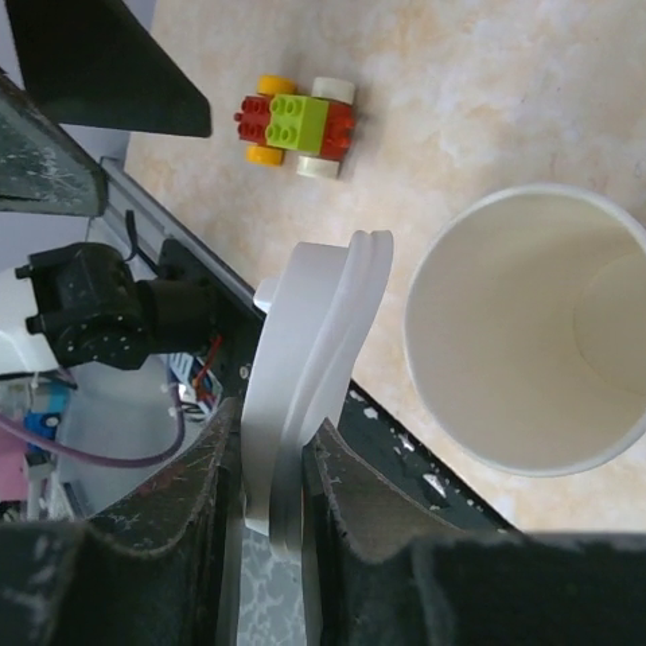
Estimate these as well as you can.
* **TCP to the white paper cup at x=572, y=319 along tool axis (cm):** 10
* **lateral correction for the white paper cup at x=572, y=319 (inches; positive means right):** +5
